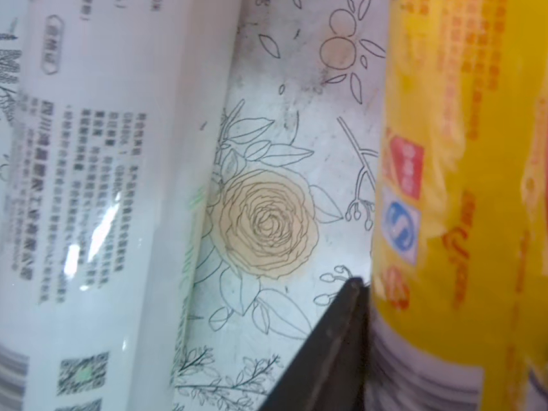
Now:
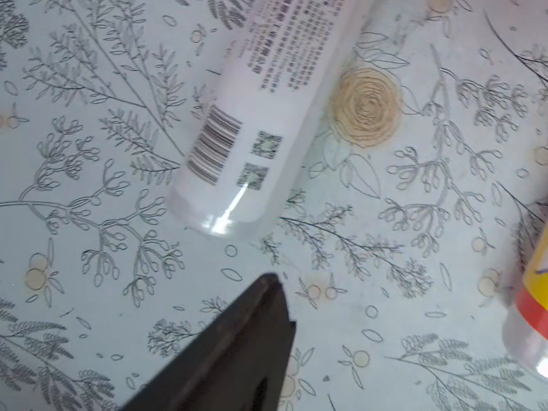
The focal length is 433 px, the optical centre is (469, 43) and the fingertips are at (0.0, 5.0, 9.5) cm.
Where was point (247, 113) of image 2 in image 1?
[33, 341]
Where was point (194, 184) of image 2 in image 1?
out of view
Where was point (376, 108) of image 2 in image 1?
[281, 223]
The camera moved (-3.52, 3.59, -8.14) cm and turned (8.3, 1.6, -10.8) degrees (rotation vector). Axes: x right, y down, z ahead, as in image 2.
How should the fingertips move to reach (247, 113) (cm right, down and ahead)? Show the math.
Same point in image 1: (33, 341)
Lens distortion: small
Corrected for the turn = (33, 341) rotated by (-8.3, -1.6, 10.8) degrees = (-104, 350)
Parallax in x = -104 − 247 = -351 px
Pixels from centre = -104 − 469 = -573 px
Depth = (focal length × move right − pixels from centre × move ahead) ÷ parallax = (433 × (-3.52) − (-573) × (-8.14)) ÷ (-351) = (-1524.16 − 4664.22) ÷ (-351) = -6188.38 ÷ (-351) = 17.6 cm
Right of the camera ≈ -9.0 cm
Down from the camera ≈ 2.6 cm
Offset = (right, down, depth) − fingertips = (-9.0, 2.6, 17.6) − (0.0, 5.0, 9.5) = (-9.0, -2.4, 8.1) cm
Between the fingers? no
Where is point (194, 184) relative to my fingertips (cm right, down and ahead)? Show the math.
Same point in image 1: out of view, so can't triangulate
Depth by eye ≈ 17.7 cm
Right of the camera ≈ -11.2 cm
Down from the camera ≈ 5.4 cm
Offset = (right, down, depth) − fingertips = (-11.2, 5.4, 17.7) − (0.0, 5.0, 9.5) = (-11.2, 0.4, 8.2) cm
Between the fingers? no
